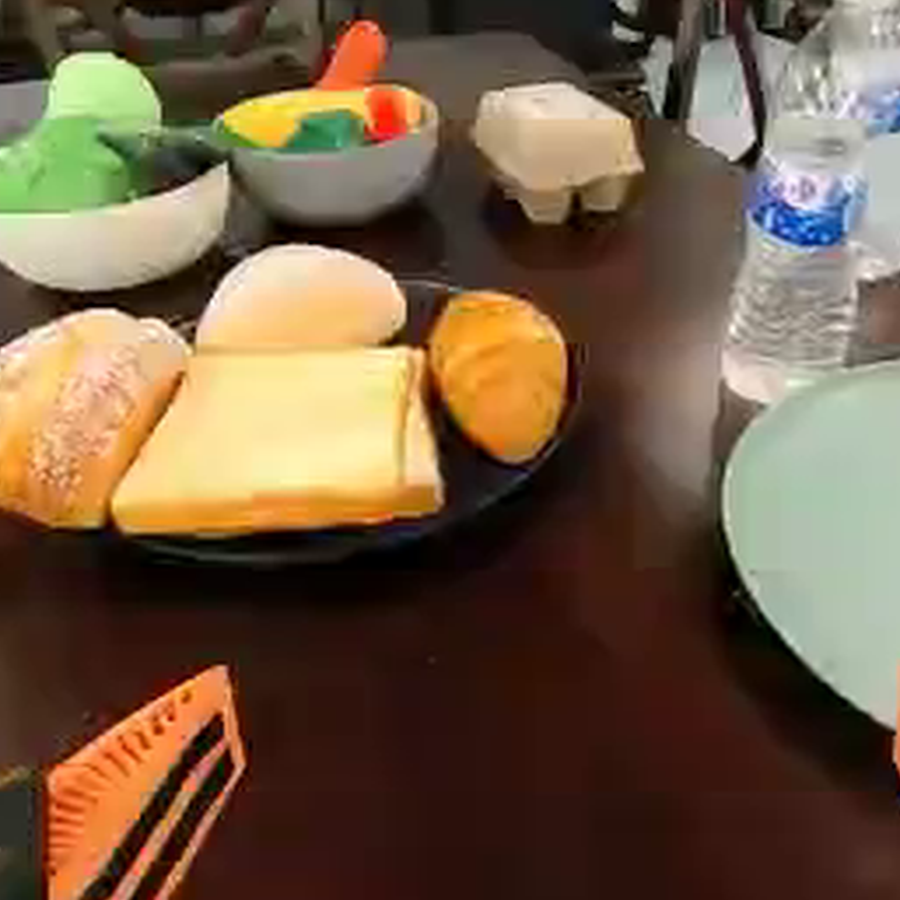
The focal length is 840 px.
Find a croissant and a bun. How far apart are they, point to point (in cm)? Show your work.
Croissant: at (502, 376), depth ≈ 38.5 cm
Bun: at (306, 299), depth ≈ 42.9 cm
Offset across the image ≈ 11.4 cm
Depth offset = 42.9 - 38.5 = 4.4 cm
Straight-line distance = sqrt(offset across the image^2 + depth offset^2) = sqrt(11.4^2 + 4.4^2) = 12.2 cm
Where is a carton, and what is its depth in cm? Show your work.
Pixel: (558, 152)
Edges: (488, 165), (635, 133)
Size in the image = sqrt((635 - 488)^2 + (165 - 133)^2) = 150 px
Actual size ≈ 11.1 cm
Distance from the camera = focal length * actual size / size in the image = 840 * 11.1 / 150 = 62.2 cm
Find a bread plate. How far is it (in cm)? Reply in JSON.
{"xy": [327, 551], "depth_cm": 32.8}
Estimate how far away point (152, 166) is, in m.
0.48
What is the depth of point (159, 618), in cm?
32.1
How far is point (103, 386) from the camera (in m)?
0.33
